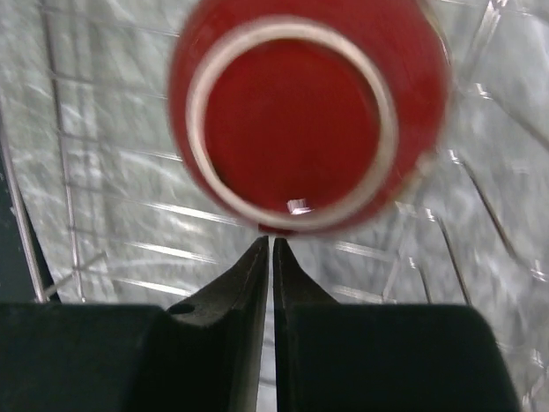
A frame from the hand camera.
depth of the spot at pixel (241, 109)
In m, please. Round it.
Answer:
About 0.10 m from the camera.
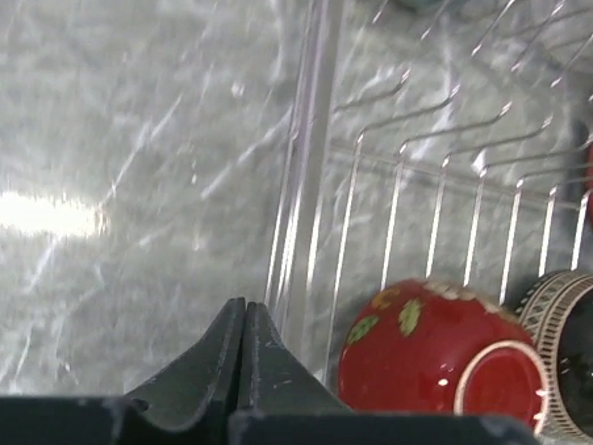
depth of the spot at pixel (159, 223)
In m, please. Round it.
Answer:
About 0.28 m from the camera.
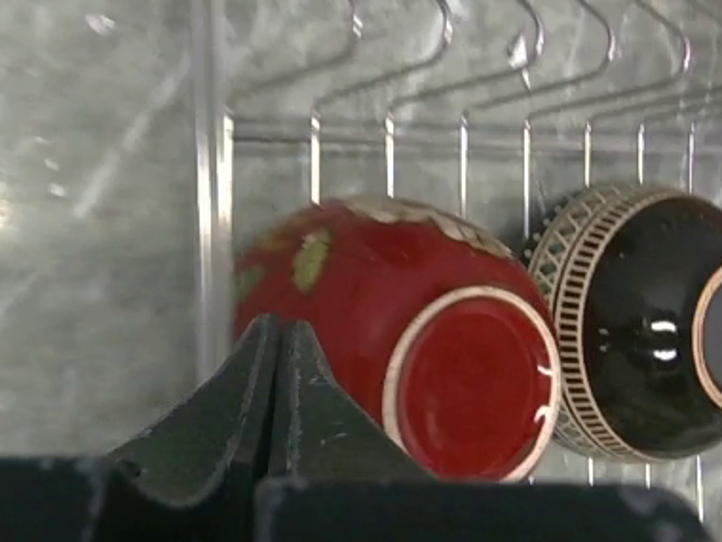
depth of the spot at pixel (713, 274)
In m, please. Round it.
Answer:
About 0.25 m from the camera.
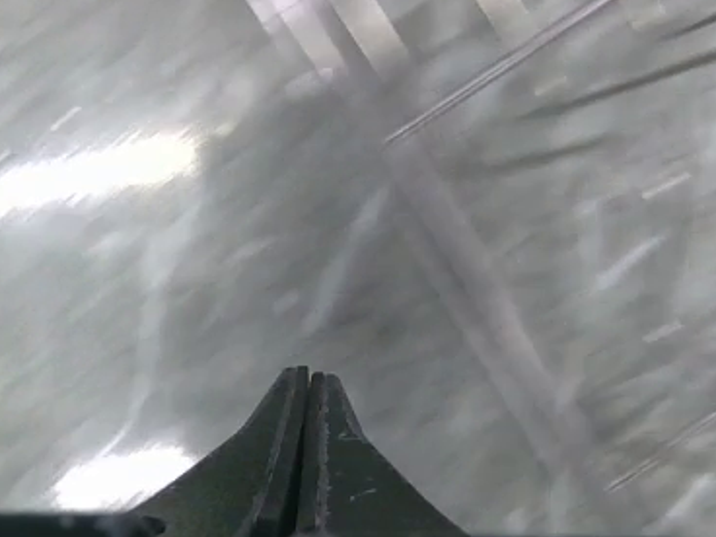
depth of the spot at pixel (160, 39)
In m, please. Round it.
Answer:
About 0.20 m from the camera.
